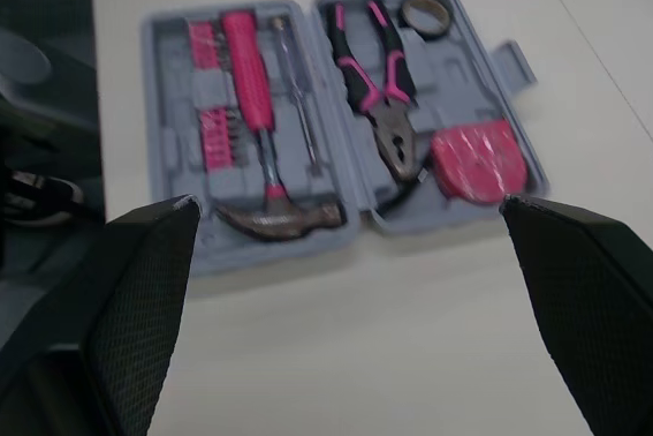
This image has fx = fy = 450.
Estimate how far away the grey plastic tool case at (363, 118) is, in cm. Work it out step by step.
Physical size ≈ 24.9 cm
Endpoints: (148, 148), (510, 99)
Size in the image = sqrt((510 - 148)^2 + (148 - 99)^2) = 365 px
Depth = focal length * physical size / size in the image = 450 * 24.9 / 365 = 30.7 cm
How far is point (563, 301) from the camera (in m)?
0.079
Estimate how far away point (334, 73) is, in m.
0.321
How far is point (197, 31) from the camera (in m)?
0.334
